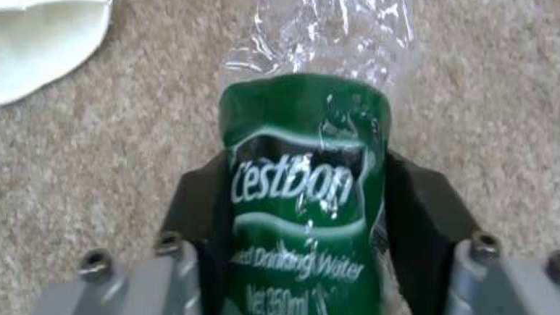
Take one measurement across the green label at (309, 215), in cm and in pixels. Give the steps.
Real size ≈ 4.5 cm
Endpoints: (235, 216), (382, 215)
Size in the image = √((382 - 235)² + (216 - 215)²) = 147 px
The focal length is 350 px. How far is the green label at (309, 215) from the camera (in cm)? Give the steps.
Distance from the camera = focal length × real size / size in the image = 350 × 4.5 / 147 = 10.7 cm
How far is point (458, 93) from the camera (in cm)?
14.5
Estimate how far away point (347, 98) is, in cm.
10.5
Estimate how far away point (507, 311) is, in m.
0.070
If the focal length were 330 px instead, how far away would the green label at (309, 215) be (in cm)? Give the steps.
Distance from the camera = focal length × real size / size in the image = 330 × 4.5 / 147 = 10.1 cm
